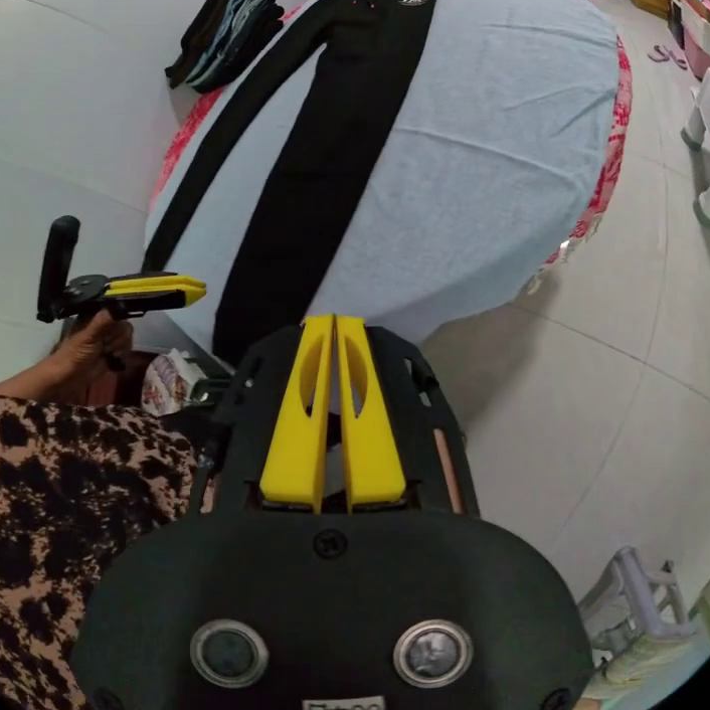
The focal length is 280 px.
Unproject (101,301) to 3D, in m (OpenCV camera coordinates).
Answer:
(-0.244, -0.048, 0.198)

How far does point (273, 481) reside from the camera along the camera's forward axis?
61 mm

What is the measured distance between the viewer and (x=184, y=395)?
768 mm

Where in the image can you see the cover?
(496, 143)

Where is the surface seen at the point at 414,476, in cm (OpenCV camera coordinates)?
(1.5, 3.0, 6.5)

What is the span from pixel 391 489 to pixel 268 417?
0.038m

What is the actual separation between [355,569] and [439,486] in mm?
30

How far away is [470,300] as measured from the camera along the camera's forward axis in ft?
0.880

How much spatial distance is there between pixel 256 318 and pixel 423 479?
0.326 metres

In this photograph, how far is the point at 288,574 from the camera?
0.137 feet

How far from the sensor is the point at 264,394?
8.1 cm

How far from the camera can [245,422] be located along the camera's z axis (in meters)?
0.073

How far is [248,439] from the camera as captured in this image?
69 millimetres

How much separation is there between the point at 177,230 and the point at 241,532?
63.1 cm

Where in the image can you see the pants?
(335, 133)

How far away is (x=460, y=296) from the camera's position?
261 millimetres
